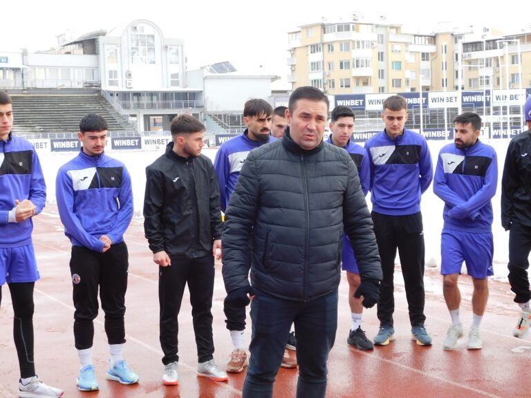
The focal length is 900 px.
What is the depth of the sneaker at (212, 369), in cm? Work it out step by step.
Edges: (197, 368), (228, 378)
Actual size across the line of sight ≈ 21.8 cm
Apparent size = √((228 − 197)² + (378 − 368)²) = 33 px
Depth = focal length × actual size / apparent size = 900 × 21.8 / 33 = 594.5 cm
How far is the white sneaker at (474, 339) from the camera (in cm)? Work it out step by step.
Edges: (474, 326), (474, 350)
Actual size across the line of sight ≈ 17.3 cm
Apparent size = 350 − 326 = 24 px
Depth = focal length × actual size / apparent size = 900 × 17.3 / 24 = 648.8 cm
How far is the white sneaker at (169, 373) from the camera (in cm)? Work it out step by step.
Edges: (170, 362), (170, 385)
Actual size across the line of sight ≈ 15.3 cm
Apparent size = 385 − 362 = 23 px
Depth = focal length × actual size / apparent size = 900 × 15.3 / 23 = 598.7 cm
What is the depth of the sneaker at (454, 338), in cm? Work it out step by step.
Edges: (458, 323), (449, 349)
Actual size across the line of sight ≈ 20.8 cm
Apparent size = √((458 − 449)² + (349 − 323)²) = 28 px
Depth = focal length × actual size / apparent size = 900 × 20.8 / 28 = 668.6 cm
